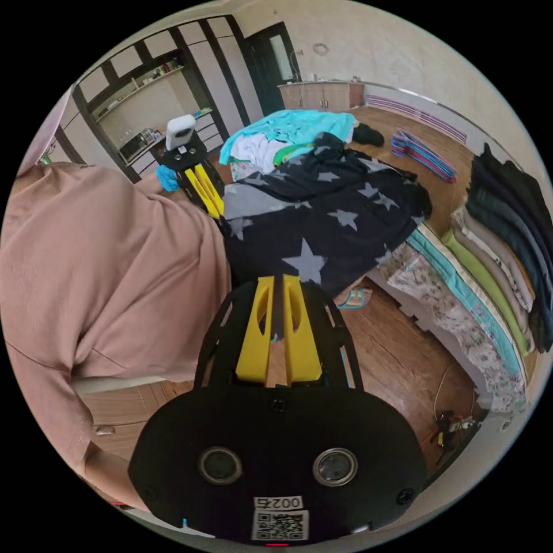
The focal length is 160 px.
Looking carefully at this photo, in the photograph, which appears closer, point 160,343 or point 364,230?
point 160,343

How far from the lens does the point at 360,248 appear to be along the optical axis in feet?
1.151

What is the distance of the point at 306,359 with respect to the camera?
0.212 feet

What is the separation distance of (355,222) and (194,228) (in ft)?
1.215

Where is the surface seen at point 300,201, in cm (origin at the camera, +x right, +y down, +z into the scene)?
(6.6, -23.3, 45.7)

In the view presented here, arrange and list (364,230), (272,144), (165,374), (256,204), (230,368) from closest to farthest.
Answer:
(230,368) → (165,374) → (364,230) → (256,204) → (272,144)

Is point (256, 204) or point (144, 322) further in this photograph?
point (256, 204)

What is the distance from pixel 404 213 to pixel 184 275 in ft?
1.951

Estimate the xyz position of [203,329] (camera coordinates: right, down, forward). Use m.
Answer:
(-0.126, 0.085, 0.245)

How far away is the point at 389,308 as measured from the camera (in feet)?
2.827

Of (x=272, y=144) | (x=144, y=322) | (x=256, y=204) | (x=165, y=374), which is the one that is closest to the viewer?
(x=144, y=322)

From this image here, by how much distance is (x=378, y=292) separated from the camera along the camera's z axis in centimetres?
91.5

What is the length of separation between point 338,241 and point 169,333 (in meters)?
0.370

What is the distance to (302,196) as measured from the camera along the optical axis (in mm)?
465

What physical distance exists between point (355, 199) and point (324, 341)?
0.504 metres

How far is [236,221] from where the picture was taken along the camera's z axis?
393 millimetres

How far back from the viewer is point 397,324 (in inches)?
31.93

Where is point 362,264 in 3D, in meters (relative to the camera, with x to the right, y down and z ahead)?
(0.198, -0.033, 0.351)

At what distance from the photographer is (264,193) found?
1.503ft

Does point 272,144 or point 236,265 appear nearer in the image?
point 236,265

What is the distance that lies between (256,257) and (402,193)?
1.727 ft

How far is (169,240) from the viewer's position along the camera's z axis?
233mm

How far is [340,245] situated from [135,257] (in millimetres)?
389
